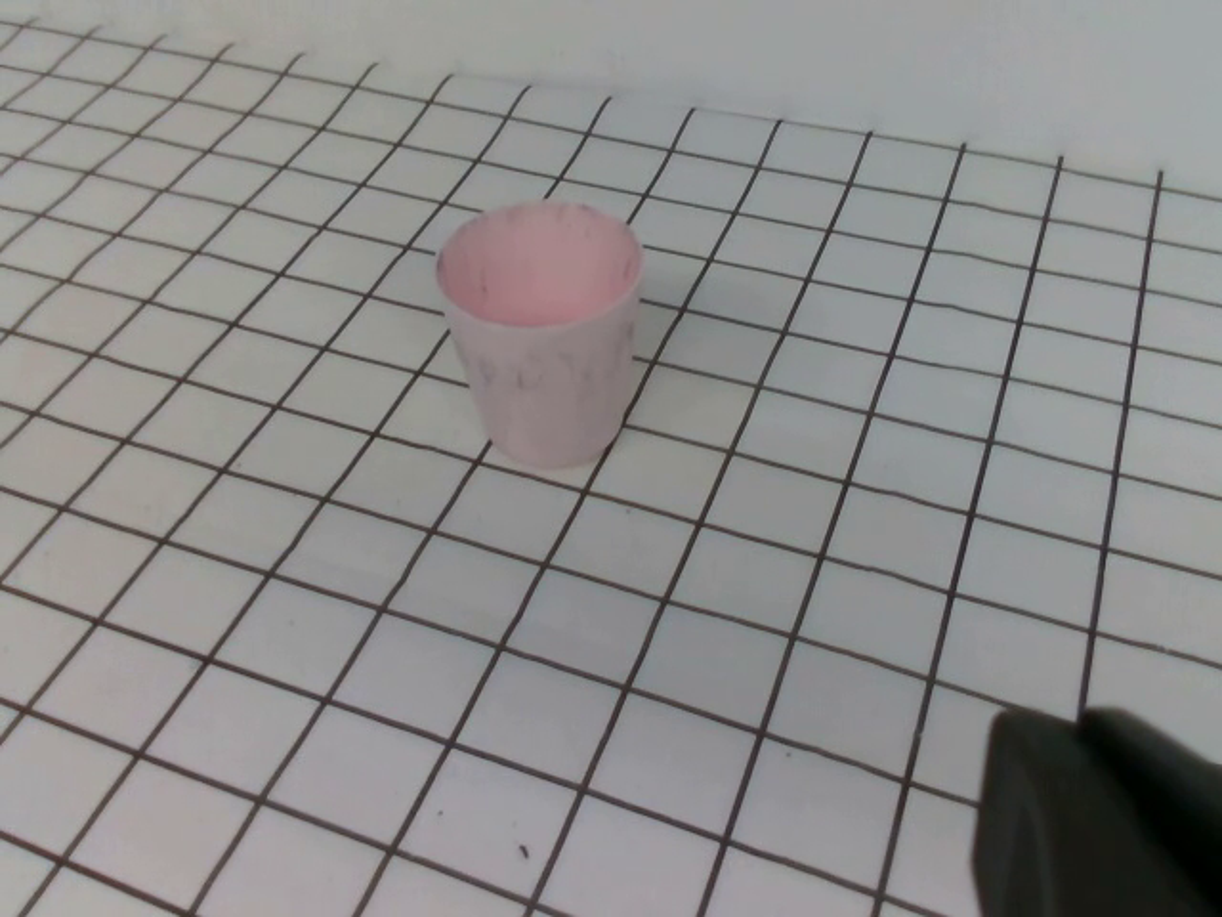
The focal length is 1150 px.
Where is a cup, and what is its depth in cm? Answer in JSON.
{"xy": [541, 277], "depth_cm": 47.1}
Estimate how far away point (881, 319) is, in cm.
53.9
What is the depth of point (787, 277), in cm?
56.0
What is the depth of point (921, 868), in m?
0.37
